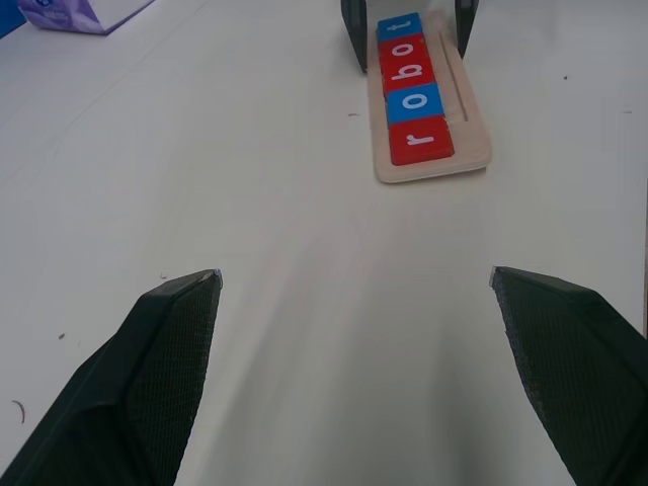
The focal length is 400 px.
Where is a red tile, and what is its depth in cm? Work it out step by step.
Pixel: (410, 73)
Endpoints: (383, 79), (431, 67)
Apparent size = sqrt((431 - 383)**2 + (79 - 67)**2) = 49 px
Actual size ~ 3.0 cm
Distance from the camera = focal length * actual size / apparent size = 400 * 3.0 / 49 = 24.5 cm
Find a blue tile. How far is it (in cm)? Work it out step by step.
Pixel: (419, 101)
Endpoints: (387, 108), (440, 98)
Apparent size = sqrt((440 - 387)**2 + (108 - 98)**2) = 54 px
Actual size ~ 3.0 cm
Distance from the camera = focal length * actual size / apparent size = 400 * 3.0 / 54 = 22.2 cm
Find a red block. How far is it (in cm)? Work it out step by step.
Pixel: (417, 141)
Endpoints: (390, 146), (449, 135)
Apparent size = sqrt((449 - 390)**2 + (146 - 135)**2) = 60 px
Actual size ~ 3.2 cm
Distance from the camera = focal length * actual size / apparent size = 400 * 3.2 / 60 = 21.3 cm
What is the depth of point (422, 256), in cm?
18.4
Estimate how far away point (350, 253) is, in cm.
19.3
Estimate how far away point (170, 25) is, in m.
0.380
